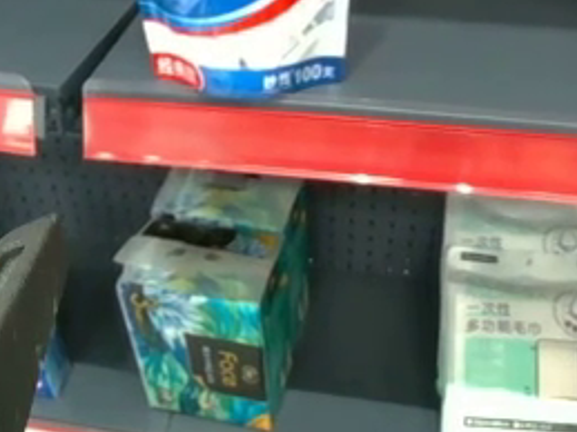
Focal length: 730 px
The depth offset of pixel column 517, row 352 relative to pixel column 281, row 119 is 240 mm.
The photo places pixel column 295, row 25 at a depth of 447 mm.
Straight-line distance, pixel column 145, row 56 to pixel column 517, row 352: 442 mm.
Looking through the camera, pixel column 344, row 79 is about 479 mm away.
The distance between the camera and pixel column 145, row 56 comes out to 500 mm.
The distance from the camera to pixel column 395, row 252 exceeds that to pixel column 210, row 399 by 175 mm.
